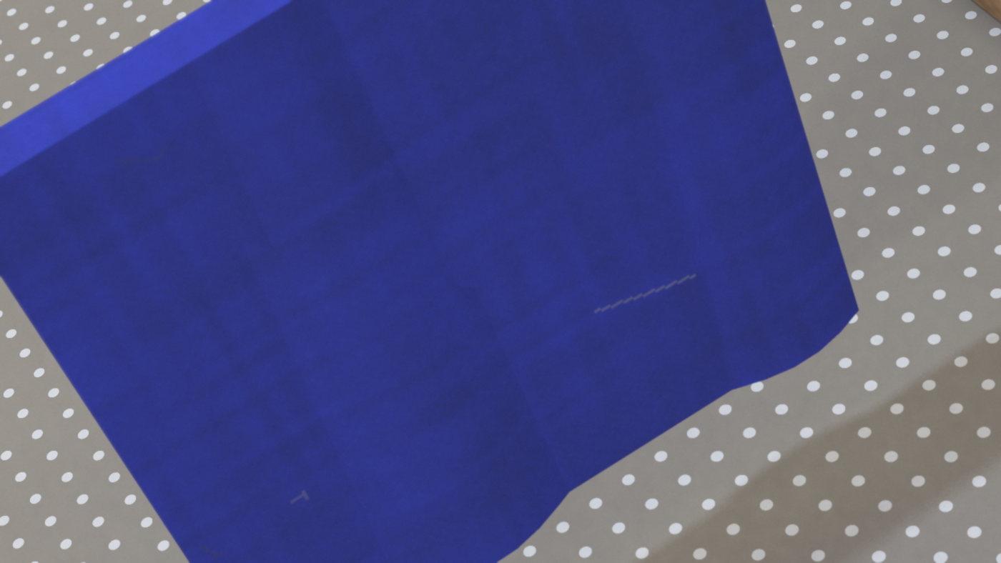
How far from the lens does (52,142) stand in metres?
0.37

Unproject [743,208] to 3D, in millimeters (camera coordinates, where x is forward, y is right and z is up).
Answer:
(441, 45, 13)

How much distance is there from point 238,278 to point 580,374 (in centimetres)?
7.9

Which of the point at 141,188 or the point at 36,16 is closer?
the point at 141,188

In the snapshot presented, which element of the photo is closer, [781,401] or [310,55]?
[310,55]

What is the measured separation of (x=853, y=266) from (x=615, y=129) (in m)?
0.12

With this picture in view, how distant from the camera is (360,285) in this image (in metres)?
0.41

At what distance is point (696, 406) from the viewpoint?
1.537 ft

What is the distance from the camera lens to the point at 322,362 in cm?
41.6

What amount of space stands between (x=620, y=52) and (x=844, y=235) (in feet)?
0.45

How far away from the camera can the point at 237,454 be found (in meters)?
0.42

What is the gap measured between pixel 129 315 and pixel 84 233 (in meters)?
0.02

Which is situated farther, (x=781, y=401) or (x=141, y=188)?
(x=781, y=401)

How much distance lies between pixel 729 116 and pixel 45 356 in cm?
21.8

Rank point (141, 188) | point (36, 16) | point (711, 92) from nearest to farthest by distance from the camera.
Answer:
point (141, 188) → point (711, 92) → point (36, 16)

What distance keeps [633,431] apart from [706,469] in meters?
0.04

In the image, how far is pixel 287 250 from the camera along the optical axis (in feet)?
1.31

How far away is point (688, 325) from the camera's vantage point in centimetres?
45.4

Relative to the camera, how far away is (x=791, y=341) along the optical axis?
46.6cm

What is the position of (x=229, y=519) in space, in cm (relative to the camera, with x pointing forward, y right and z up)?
(42.8, -4.8, -4.3)

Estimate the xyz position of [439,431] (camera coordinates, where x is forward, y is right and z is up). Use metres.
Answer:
(0.435, -0.011, -0.027)

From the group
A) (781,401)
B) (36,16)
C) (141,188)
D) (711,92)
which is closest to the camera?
(141,188)

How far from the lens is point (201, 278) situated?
1.292 ft
